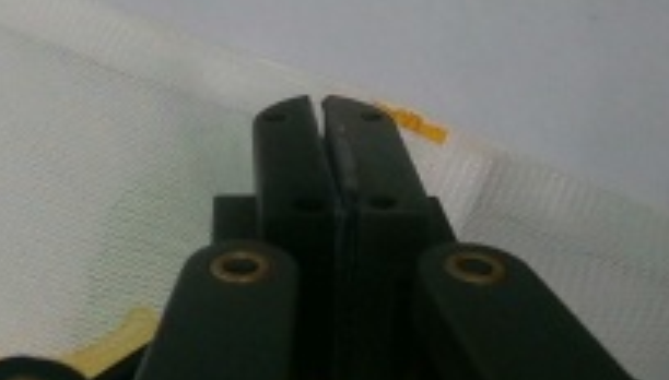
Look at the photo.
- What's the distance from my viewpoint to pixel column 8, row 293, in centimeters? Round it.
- Somewhere near 10 centimeters.
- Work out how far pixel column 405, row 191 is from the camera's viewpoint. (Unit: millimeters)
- Approximately 77 millimeters.
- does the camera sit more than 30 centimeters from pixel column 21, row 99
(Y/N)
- N.
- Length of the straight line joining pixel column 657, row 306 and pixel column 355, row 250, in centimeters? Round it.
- Approximately 6 centimeters.
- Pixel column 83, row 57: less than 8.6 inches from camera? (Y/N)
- Y.
